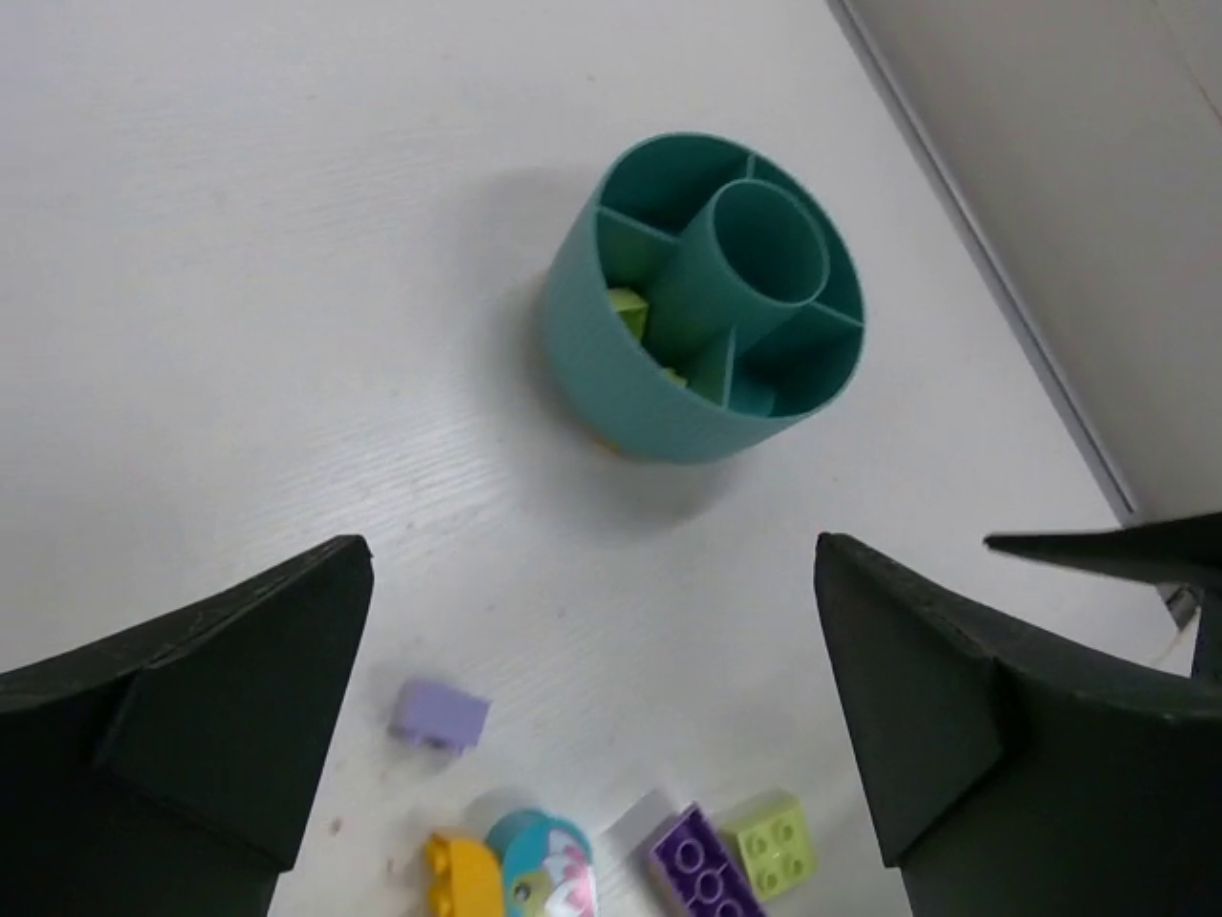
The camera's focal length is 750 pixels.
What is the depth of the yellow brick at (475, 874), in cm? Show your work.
Actual span ≈ 2.9 cm
Edges: (430, 874), (501, 874)
Apparent span = 501 - 430 = 71 px
Depth = focal length * actual span / apparent span = 750 * 2.9 / 71 = 30.6 cm
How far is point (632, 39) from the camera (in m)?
0.500
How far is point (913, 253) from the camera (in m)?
0.560
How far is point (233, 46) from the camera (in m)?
0.376
